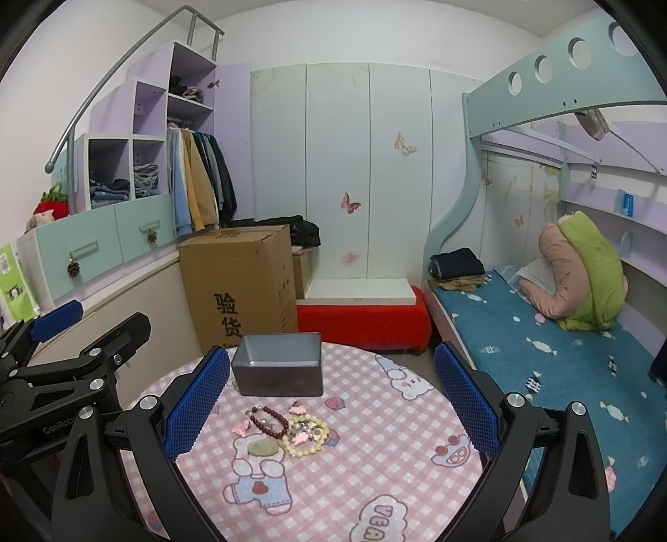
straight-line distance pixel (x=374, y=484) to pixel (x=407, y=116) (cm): 173.1
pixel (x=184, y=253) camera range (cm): 100.7
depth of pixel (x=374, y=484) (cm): 23.7
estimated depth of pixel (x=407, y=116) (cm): 133.9
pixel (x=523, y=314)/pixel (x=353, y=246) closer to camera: pixel (x=523, y=314)
